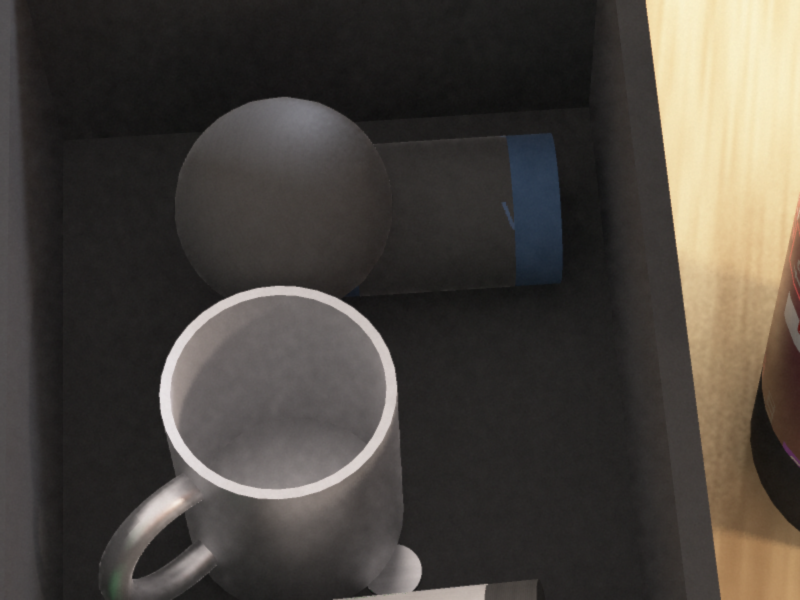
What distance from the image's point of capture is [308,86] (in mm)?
897

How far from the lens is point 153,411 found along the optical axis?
0.868 metres

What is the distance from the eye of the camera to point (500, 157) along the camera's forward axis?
853mm

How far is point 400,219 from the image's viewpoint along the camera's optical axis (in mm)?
846

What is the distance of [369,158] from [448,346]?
0.099 m

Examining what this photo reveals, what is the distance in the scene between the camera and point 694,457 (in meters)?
0.727

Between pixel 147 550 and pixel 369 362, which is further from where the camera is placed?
pixel 147 550

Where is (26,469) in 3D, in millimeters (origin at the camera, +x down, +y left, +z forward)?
(49, 108, 772)

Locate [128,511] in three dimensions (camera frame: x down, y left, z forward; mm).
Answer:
(68, 87, 851)

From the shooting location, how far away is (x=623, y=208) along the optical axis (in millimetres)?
816

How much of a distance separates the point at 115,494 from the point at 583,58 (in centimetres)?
21.3

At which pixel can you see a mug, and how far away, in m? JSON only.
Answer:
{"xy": [272, 427], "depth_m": 0.857}

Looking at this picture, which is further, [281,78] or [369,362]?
[281,78]

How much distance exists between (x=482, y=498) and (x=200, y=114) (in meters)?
0.168

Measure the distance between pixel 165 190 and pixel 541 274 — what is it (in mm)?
138

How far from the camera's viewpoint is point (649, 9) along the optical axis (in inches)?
37.05

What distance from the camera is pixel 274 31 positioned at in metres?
0.866
